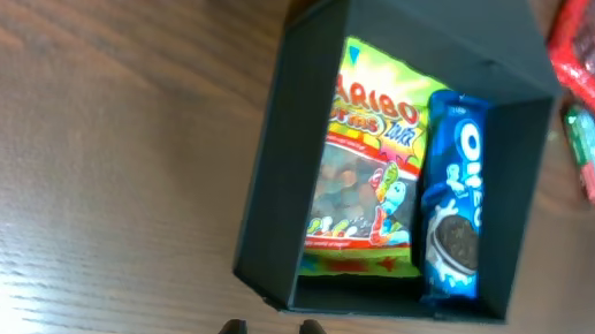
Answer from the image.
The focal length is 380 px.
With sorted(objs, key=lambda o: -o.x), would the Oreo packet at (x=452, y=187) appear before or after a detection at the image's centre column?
Before
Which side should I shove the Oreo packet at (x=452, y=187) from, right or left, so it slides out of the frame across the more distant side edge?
Right
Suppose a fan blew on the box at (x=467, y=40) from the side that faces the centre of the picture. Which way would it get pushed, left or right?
Right
